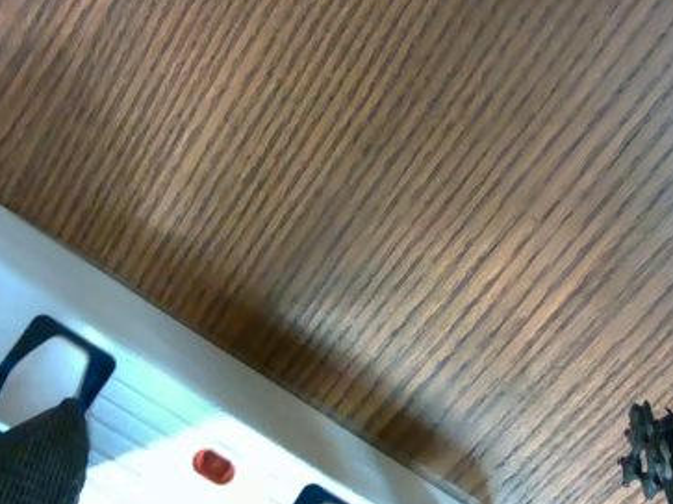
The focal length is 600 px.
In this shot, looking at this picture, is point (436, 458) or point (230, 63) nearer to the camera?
point (230, 63)

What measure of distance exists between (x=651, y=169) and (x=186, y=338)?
0.303 ft

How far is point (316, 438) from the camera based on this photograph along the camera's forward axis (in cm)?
11.6

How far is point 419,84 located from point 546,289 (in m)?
0.046

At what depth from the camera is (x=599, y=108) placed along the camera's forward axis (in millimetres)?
103

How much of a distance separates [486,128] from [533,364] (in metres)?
0.048

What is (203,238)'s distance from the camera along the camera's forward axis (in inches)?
4.60

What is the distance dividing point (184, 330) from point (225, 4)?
6.1cm

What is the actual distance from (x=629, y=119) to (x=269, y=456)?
8.8cm

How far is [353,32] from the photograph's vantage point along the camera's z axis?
0.103 metres

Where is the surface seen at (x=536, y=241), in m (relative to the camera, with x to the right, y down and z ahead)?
(0.038, -0.002, 0.112)

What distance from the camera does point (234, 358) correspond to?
0.122 meters

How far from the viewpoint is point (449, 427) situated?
4.92 inches

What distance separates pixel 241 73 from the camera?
0.351 feet

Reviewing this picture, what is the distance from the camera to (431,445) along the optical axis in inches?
4.98

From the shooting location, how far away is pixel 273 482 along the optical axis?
0.357 feet

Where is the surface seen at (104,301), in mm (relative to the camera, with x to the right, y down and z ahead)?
(-41, 9, 111)

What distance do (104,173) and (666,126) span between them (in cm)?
10.4

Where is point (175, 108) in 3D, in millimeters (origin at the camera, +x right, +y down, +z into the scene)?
(-29, -26, 110)
